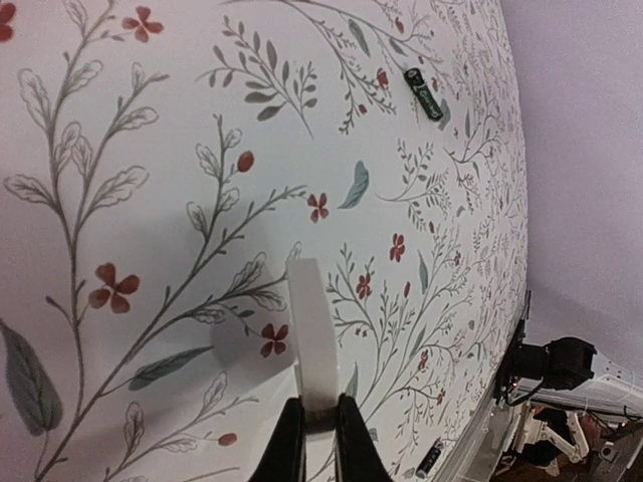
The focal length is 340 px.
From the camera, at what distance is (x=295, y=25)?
4.83 inches

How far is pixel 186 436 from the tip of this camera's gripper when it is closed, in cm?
4.6

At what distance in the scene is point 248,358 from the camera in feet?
0.37

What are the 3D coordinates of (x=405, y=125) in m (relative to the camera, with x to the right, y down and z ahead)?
(0.051, -0.065, 0.190)

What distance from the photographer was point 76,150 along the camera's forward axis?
0.229ft

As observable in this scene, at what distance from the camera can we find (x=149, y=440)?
0.277 feet

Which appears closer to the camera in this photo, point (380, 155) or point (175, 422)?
point (175, 422)

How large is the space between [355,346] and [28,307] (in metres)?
0.14

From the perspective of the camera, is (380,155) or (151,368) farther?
(380,155)

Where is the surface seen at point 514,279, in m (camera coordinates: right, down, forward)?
(0.320, 0.072, 0.495)

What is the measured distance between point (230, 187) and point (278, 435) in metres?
0.07

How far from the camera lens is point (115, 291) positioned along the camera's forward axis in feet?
0.26

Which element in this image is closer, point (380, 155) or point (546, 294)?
point (380, 155)

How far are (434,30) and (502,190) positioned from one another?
0.24 m

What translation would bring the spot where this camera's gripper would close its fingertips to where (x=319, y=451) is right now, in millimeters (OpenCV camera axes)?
(0, 53, 53)

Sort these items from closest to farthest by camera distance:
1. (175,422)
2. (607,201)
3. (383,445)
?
(175,422) < (383,445) < (607,201)

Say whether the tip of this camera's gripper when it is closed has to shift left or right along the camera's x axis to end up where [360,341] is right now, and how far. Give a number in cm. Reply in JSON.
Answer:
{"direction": "right", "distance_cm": 2.0}

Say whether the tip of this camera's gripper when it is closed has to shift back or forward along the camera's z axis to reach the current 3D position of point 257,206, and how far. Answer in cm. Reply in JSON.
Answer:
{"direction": "forward", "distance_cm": 2.2}

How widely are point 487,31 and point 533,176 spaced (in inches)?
13.79

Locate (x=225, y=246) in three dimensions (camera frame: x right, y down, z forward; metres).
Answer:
(-0.029, 0.003, 0.106)

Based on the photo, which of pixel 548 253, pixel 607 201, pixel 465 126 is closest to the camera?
pixel 465 126

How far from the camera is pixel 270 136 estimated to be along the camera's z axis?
11.7 cm

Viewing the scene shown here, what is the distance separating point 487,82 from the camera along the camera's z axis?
351mm

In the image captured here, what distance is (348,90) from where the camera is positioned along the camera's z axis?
0.488ft

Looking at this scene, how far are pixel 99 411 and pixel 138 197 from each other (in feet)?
0.20

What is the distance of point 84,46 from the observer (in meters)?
0.07
